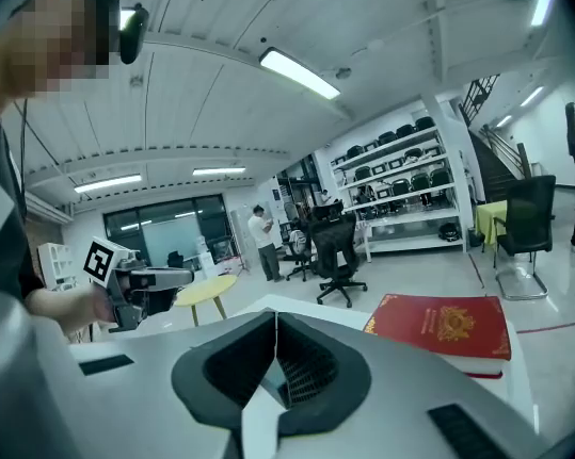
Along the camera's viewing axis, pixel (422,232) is 2.64 m out.
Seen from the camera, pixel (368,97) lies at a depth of 2.32 m.
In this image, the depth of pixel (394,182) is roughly 2.40 m.
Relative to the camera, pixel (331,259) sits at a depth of 1.69 m.
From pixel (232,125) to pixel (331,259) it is 2.58 m.
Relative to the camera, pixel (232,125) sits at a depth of 2.35 m.
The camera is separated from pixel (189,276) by 0.24 m.
